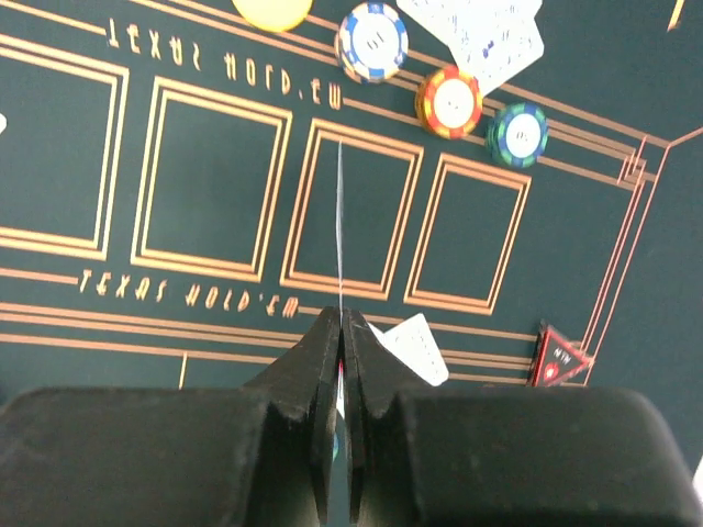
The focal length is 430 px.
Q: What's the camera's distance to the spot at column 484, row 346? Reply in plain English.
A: I'd estimate 0.349 m.
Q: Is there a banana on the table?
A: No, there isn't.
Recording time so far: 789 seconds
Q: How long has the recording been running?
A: The recording has been running for 789 seconds.
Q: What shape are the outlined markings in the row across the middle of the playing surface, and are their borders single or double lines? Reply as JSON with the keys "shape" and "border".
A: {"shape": "rectangle", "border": "double lines"}
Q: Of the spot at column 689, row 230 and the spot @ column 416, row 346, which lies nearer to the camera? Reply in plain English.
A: It looks like the spot @ column 416, row 346 is nearer.
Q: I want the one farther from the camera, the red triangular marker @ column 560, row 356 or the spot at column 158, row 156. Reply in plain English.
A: I think the red triangular marker @ column 560, row 356.
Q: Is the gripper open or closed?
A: The gripper is closed, with its two fingertips together.
